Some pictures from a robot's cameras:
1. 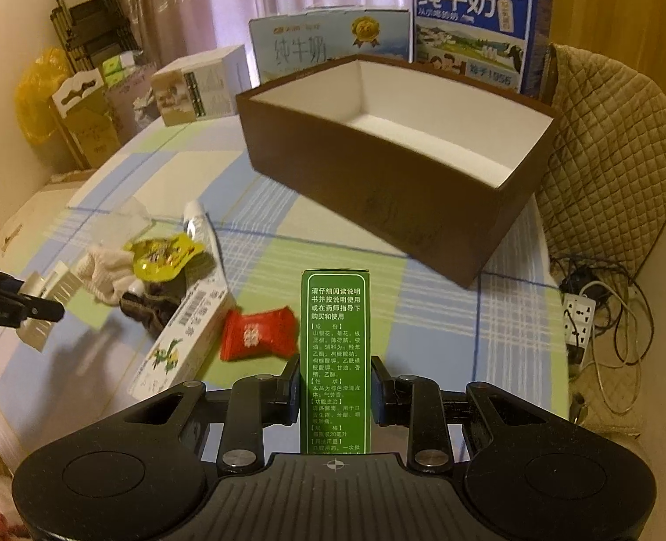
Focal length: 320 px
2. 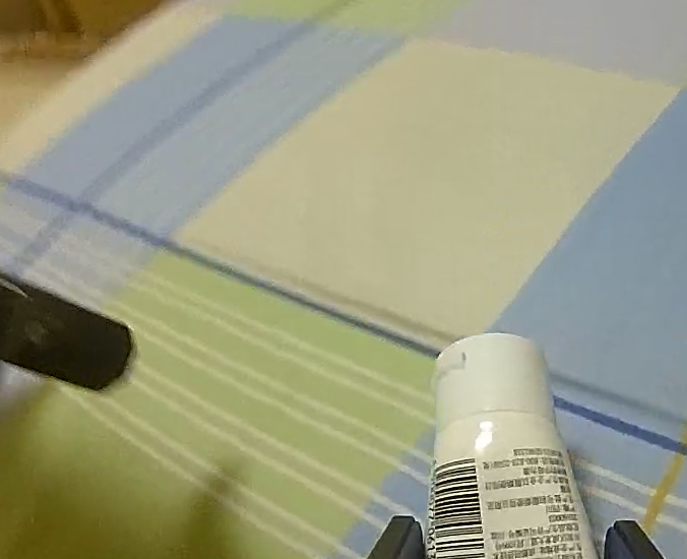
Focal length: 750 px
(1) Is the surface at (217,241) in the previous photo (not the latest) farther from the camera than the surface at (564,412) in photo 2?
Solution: yes
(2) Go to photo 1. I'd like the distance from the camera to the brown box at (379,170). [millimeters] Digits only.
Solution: 278
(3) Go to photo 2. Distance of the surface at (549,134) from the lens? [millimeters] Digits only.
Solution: 298
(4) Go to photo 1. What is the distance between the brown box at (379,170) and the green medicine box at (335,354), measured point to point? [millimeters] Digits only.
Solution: 200
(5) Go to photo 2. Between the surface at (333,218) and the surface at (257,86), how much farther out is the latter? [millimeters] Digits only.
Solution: 93
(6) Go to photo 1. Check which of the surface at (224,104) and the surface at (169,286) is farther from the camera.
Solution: surface at (224,104)
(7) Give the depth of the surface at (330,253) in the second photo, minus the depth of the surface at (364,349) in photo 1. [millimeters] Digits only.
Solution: 152
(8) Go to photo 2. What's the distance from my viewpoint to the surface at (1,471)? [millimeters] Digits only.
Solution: 243
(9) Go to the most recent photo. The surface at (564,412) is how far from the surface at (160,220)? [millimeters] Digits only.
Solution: 192
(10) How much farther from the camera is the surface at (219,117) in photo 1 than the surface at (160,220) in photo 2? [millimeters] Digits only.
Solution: 290
